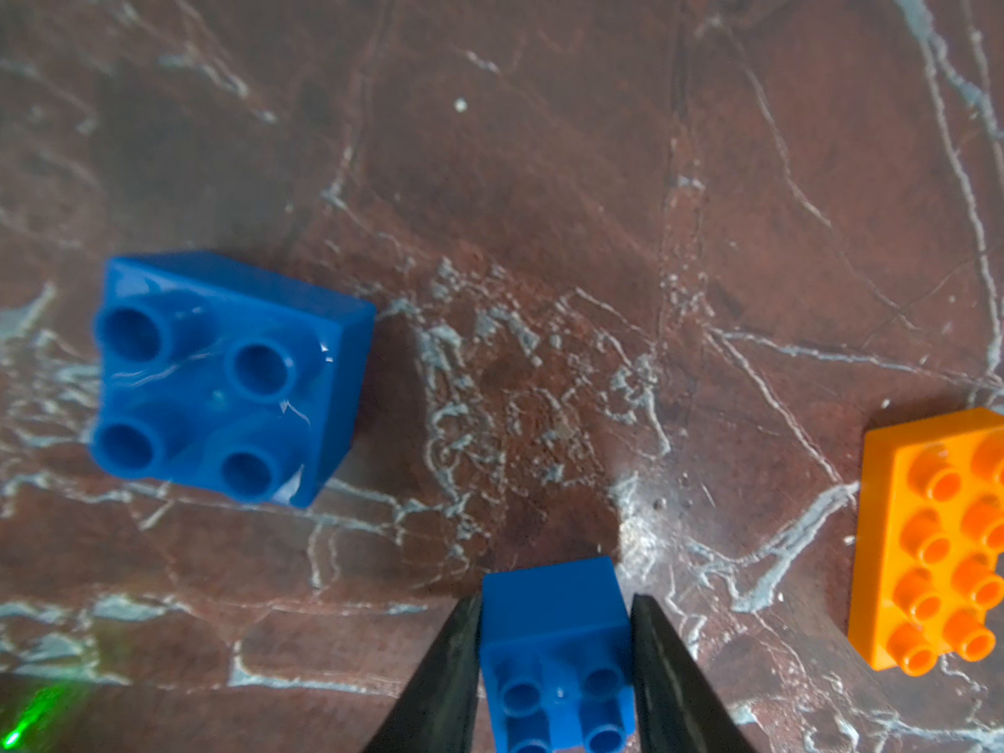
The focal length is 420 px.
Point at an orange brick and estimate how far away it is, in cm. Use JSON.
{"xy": [947, 466], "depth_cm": 9.2}
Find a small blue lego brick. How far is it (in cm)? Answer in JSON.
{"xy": [231, 349], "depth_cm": 5.8}
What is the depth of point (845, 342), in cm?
9.5
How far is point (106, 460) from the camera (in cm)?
6.1
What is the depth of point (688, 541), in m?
0.106
